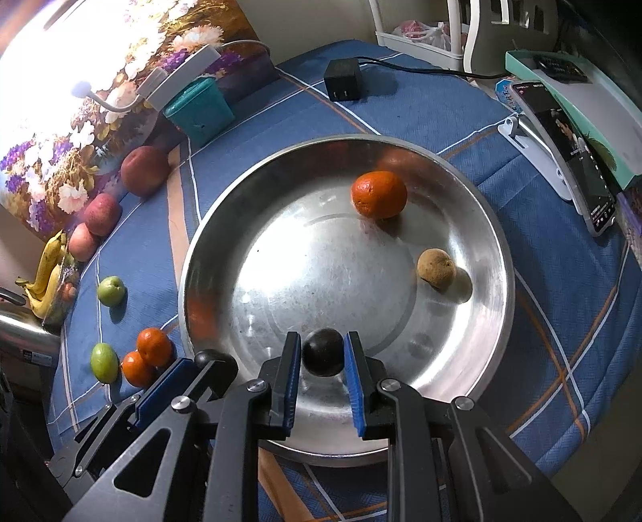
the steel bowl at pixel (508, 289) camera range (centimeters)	11
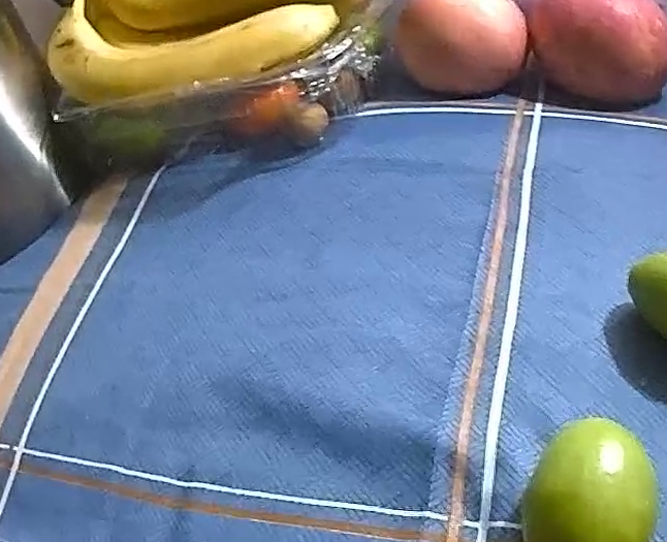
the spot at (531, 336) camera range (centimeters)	22
